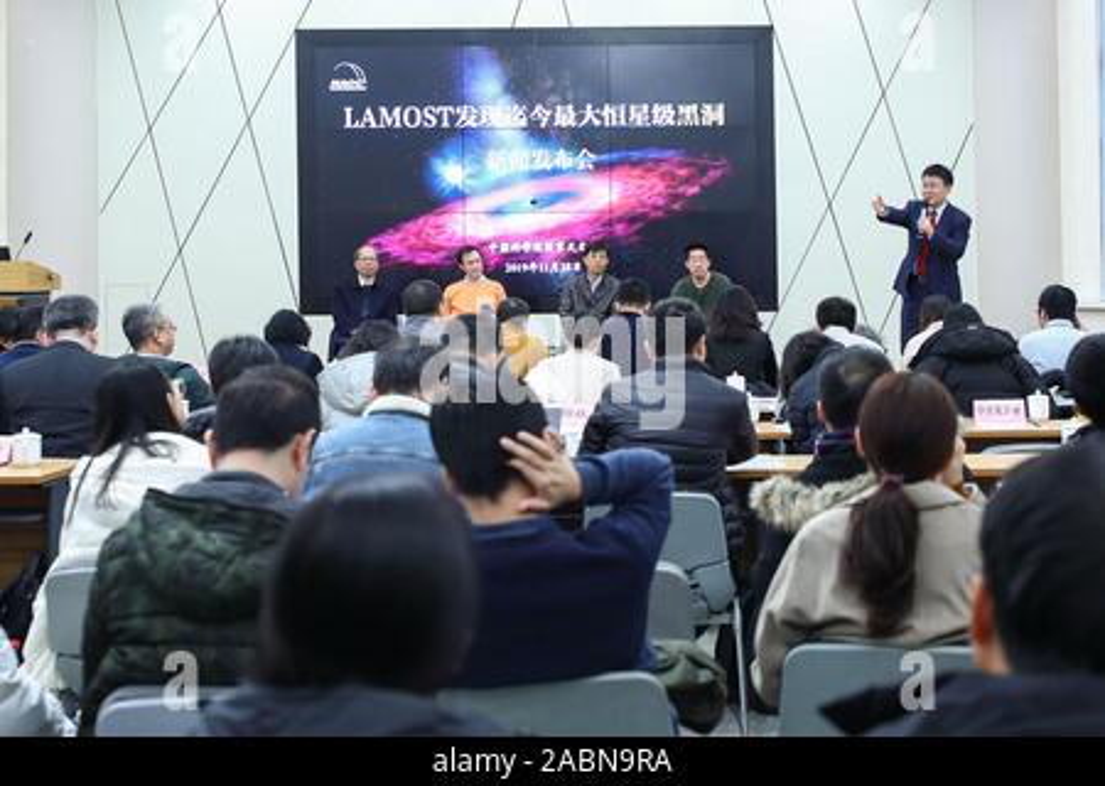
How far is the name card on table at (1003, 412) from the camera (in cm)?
606.2
